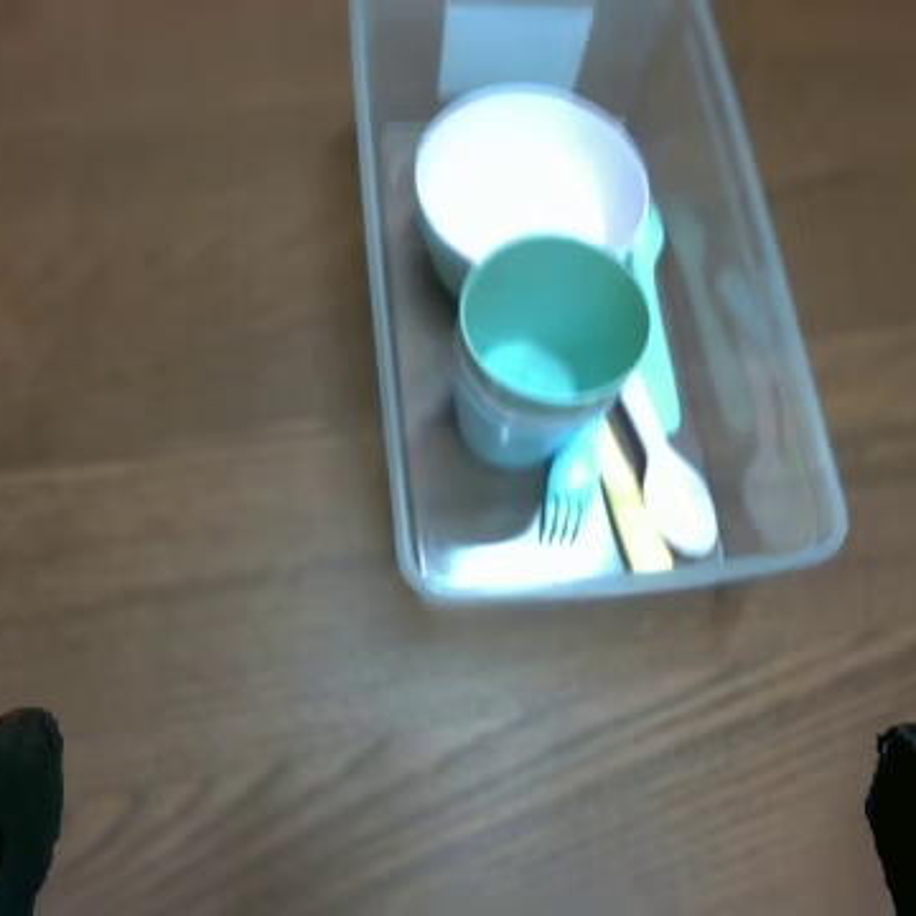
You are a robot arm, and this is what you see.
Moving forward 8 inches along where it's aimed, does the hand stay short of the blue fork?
yep
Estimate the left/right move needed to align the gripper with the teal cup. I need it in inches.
1.4 inches right
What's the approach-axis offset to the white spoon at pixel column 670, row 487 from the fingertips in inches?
around 12.3 inches
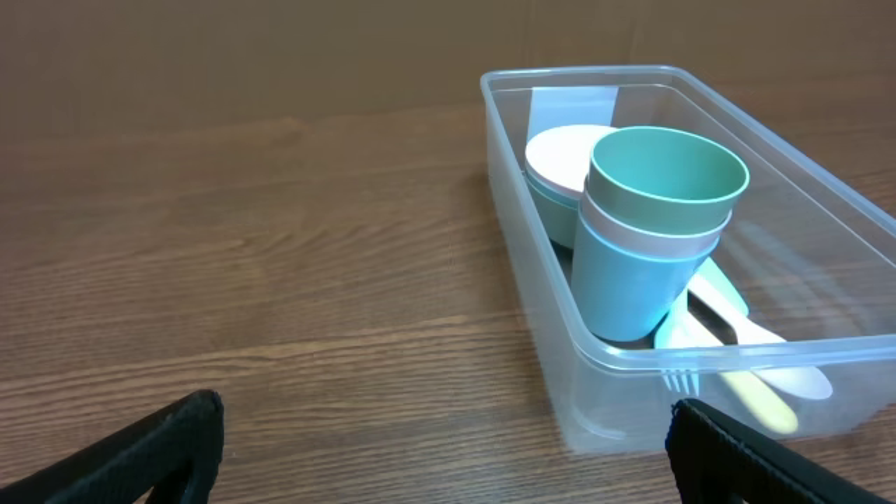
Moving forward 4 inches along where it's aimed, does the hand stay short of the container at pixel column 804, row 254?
yep
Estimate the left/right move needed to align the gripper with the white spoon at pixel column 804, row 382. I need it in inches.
5.9 inches right
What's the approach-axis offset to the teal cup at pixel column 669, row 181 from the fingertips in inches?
around 7.3 inches
